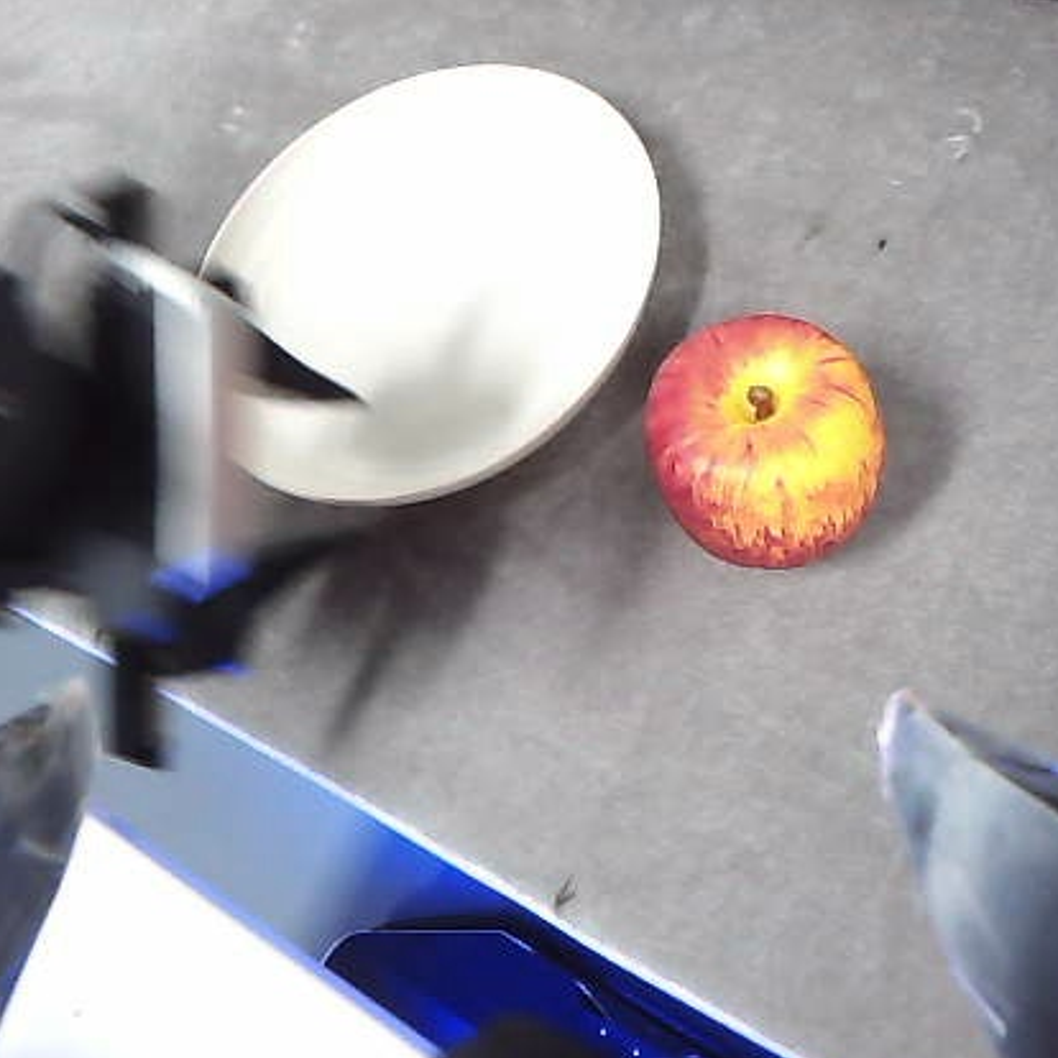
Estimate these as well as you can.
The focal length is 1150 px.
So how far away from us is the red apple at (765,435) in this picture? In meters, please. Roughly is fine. Estimated at 0.32 m.
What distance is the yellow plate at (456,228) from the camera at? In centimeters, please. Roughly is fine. 48 cm.
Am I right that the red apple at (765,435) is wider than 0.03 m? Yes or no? Yes
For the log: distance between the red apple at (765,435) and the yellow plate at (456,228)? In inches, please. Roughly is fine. Looks like 8 in.
